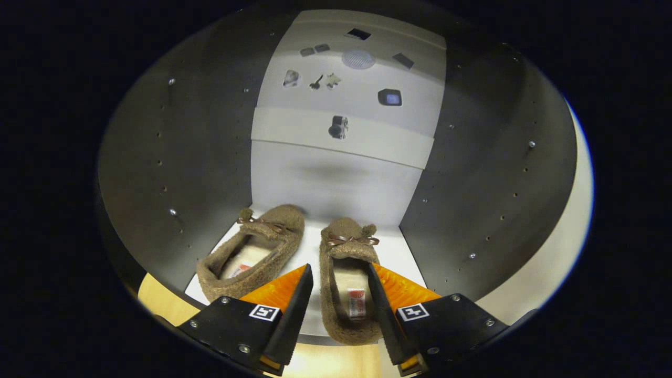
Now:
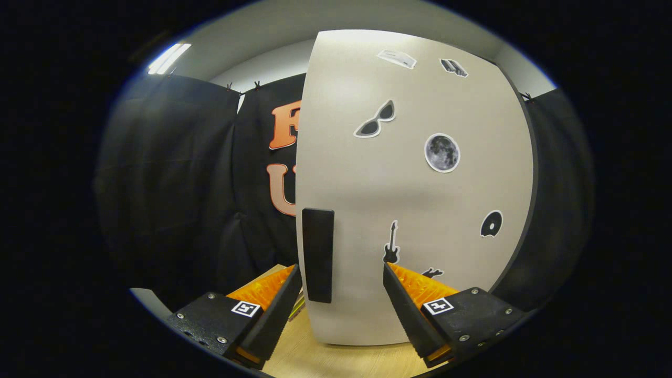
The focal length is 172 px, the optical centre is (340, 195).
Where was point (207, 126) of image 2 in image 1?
out of view
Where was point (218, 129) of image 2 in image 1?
out of view
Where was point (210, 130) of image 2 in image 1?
out of view
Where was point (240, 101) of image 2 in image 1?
out of view
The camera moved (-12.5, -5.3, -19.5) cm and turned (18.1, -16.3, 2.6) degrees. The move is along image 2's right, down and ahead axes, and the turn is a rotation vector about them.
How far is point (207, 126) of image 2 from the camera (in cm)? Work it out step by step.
Match in image 1: out of view, so can't triangulate
Estimated depth ≈ 65.7 cm
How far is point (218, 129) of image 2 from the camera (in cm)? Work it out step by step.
Match in image 1: out of view, so can't triangulate
Estimated depth ≈ 74.0 cm
